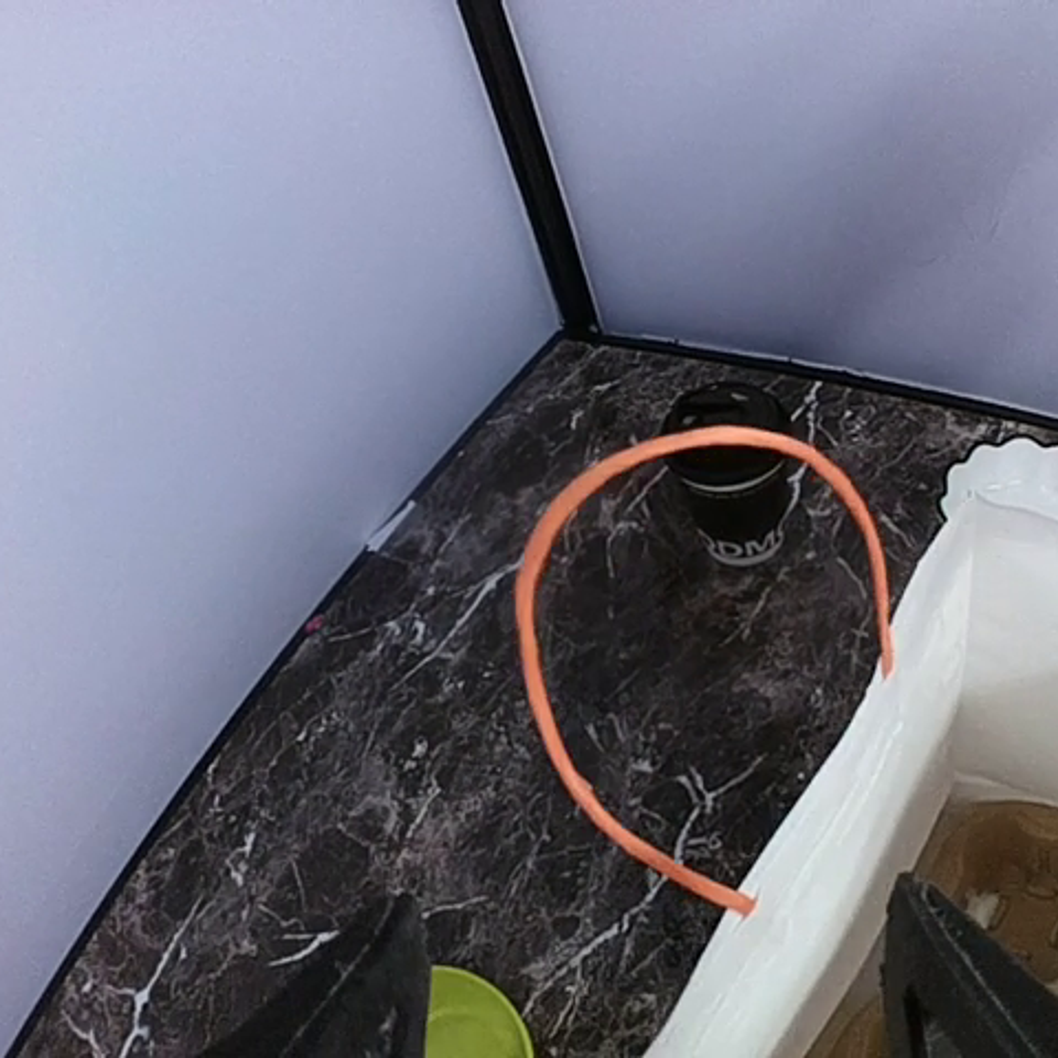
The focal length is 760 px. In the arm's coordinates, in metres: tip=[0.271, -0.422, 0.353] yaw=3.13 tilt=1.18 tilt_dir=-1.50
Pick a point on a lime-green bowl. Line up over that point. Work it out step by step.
Lime-green bowl: pixel (472, 1023)
Spot straight below the gripper: (781, 1053)
Error right in the picture: about -0.171 m
Error up in the picture: about 0.019 m
Picture right, in the arm's axes = (cos(yaw), sin(yaw)) = (cos(3.13), sin(3.13)) = (-1.000, 0.012)
Picture up, in the arm's axes = (-sin(yaw), cos(yaw)) = (-0.012, -1.000)
Move = error right * picture right + error up * picture up = -0.171 * (-1.000, 0.012) + 0.019 * (-0.012, -1.000) = (0.171, -0.021) m
Target = tip + move = (0.271, -0.422) + (0.171, -0.021) = (0.442, -0.443) m
Length of the move = sqrt(0.171^2 + (-0.021)^2) = 0.172 m
Lined up before the move (within 0.02 m)? 0.172 >= 0.02, so no
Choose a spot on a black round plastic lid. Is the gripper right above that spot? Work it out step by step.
Black round plastic lid: pixel (728, 402)
Spot straight below the gripper: (781, 1053)
Error right in the picture: about 0.015 m (measured parallel to the ground, though from here the point appears left of the landing spot)
Error up in the picture: about 0.373 m
Picture right, in the arm's axes = (cos(yaw), sin(yaw)) = (cos(3.13), sin(3.13)) = (-1.000, 0.012)
Picture up, in the arm's axes = (-sin(yaw), cos(yaw)) = (-0.012, -1.000)
Move = error right * picture right + error up * picture up = 0.015 * (-1.000, 0.012) + 0.373 * (-0.012, -1.000) = (-0.019, -0.373) m
Target = tip + move = (0.271, -0.422) + (-0.019, -0.373) = (0.252, -0.795) m
Length of the move = sqrt((-0.019)^2 + (-0.373)^2) = 0.373 m
Lined up (within 0.02 m)? 0.373 >= 0.02, so no
